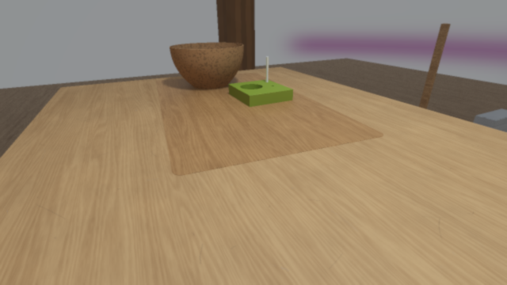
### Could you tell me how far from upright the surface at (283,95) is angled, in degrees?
1°

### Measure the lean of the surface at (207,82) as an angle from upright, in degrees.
40°

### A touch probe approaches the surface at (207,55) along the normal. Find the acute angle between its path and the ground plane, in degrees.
4°

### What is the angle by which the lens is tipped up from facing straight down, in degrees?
65°

